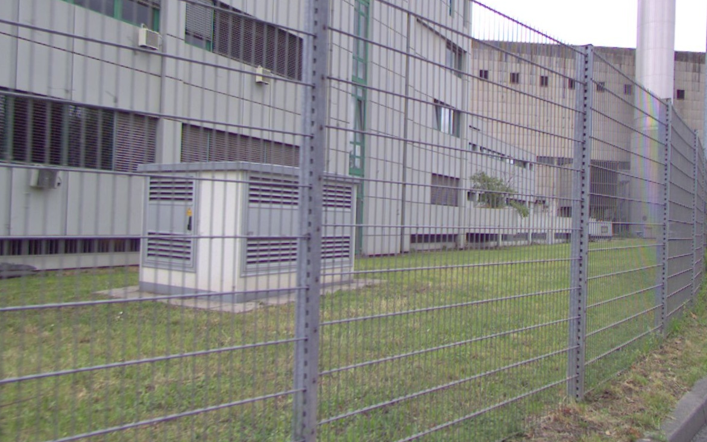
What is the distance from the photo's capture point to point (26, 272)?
1388cm

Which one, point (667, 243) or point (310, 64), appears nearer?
point (310, 64)

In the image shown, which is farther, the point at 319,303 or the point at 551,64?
the point at 319,303

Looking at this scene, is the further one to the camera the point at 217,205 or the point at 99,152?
the point at 99,152

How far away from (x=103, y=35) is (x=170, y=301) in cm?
643

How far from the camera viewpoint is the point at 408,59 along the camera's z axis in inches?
110

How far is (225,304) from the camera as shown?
25.0 feet

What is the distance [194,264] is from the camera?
832 cm

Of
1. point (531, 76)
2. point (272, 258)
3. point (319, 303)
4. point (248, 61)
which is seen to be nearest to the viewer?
point (248, 61)

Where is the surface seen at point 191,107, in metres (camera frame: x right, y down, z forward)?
(-4.96, -3.37, 18.36)

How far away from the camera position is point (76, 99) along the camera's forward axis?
184 cm

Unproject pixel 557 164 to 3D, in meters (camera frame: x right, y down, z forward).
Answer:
(1.34, -0.36, 3.91)

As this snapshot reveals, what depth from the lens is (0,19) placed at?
1.72 metres

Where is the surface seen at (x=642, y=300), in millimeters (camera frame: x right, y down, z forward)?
(4133, 1093, 8521)

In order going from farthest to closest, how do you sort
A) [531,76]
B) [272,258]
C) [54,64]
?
[54,64], [272,258], [531,76]

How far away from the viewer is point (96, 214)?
15.7 metres

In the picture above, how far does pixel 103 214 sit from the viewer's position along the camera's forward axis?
52.3ft

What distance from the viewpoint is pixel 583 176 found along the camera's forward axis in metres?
4.24

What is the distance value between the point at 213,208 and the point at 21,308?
2.64 meters

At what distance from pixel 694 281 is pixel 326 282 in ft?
17.1

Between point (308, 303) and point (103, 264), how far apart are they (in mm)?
10447

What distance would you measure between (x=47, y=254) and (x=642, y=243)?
13.9m

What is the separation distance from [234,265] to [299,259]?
122 cm
